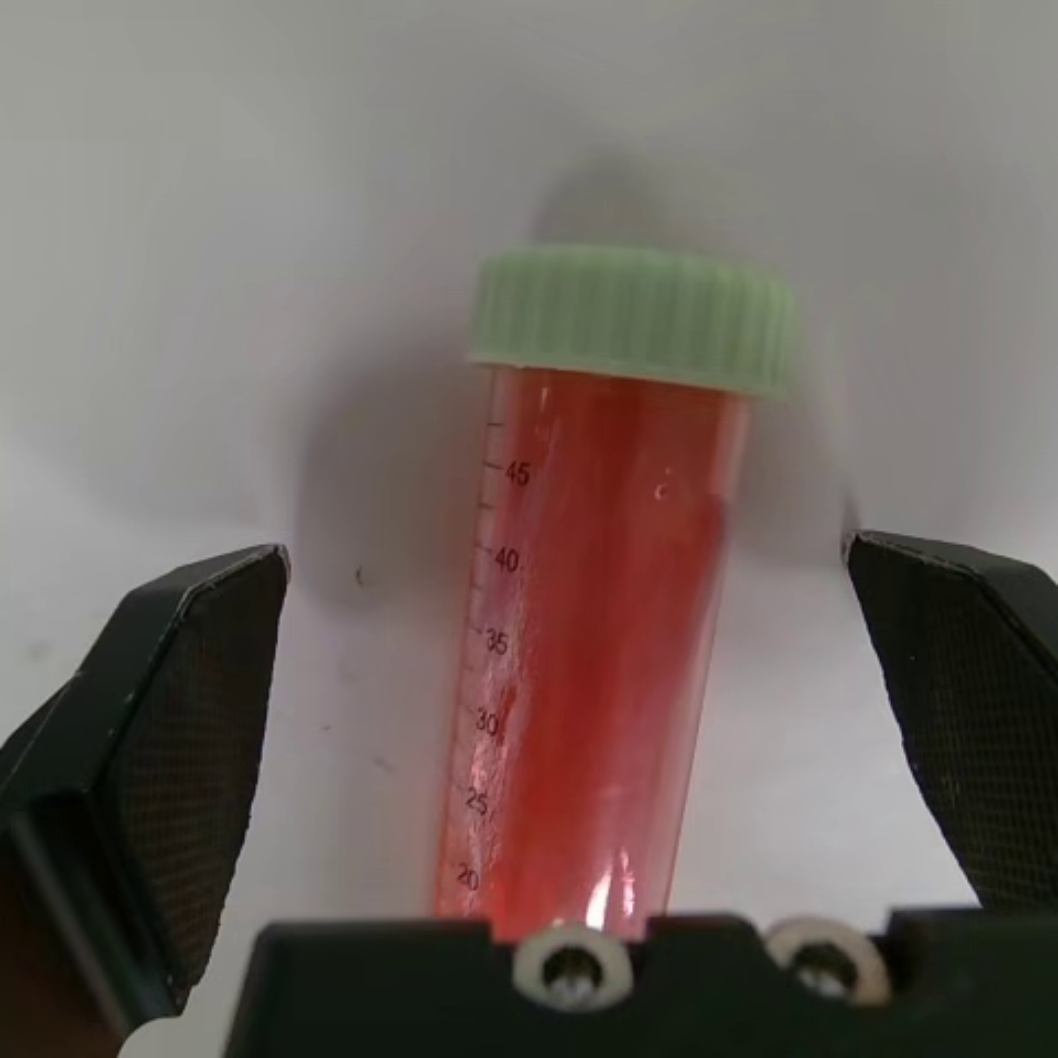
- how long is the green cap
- 0.036 m.
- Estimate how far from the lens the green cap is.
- 0.090 m.
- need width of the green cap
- 0.013 m.
